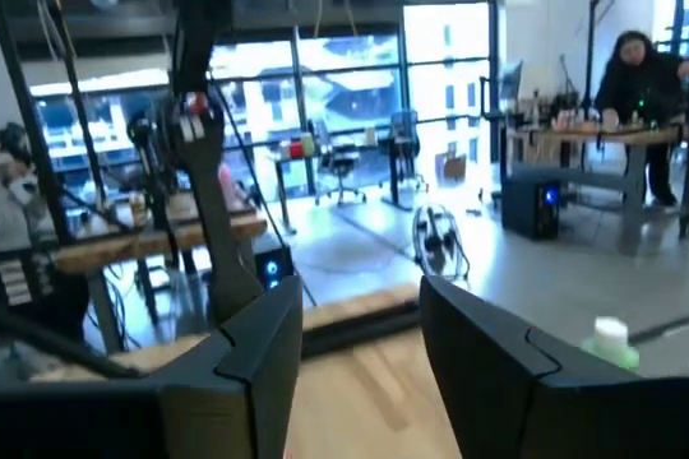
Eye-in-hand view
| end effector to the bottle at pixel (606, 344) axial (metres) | 0.235 |
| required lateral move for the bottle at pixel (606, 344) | right |
